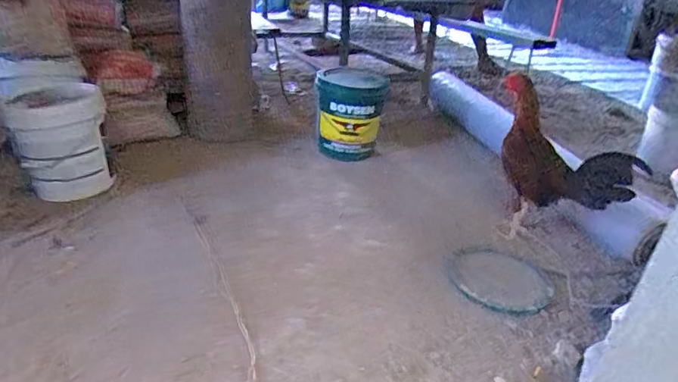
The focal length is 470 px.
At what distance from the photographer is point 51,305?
1.166 meters

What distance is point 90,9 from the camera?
7.062 ft

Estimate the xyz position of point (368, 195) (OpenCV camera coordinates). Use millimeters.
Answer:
(108, 15, 1751)

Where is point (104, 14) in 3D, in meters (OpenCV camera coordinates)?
(-1.048, -0.788, 2.102)

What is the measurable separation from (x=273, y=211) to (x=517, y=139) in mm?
858

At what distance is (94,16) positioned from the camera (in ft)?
7.087

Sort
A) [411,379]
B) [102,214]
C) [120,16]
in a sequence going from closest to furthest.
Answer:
[411,379] → [102,214] → [120,16]

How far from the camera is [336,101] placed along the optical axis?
6.117ft

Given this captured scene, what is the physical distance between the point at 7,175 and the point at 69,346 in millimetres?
864

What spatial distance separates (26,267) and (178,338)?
0.559m

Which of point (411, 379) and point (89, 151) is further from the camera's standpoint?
point (89, 151)

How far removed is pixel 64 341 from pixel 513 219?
1.350m

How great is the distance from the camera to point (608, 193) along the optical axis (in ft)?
4.603

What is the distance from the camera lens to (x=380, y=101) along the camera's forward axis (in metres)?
1.830

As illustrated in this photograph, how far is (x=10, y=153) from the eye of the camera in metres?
1.578

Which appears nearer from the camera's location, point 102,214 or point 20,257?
point 20,257

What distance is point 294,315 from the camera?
1.163 meters

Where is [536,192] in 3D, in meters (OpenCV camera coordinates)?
(0.662, 0.004, 1.576)

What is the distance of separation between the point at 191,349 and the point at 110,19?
5.555 ft

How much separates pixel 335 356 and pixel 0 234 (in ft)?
3.567

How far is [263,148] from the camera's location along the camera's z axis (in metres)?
2.071

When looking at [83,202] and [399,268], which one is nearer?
[399,268]

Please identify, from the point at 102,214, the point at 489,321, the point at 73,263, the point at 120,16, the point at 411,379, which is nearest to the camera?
the point at 411,379
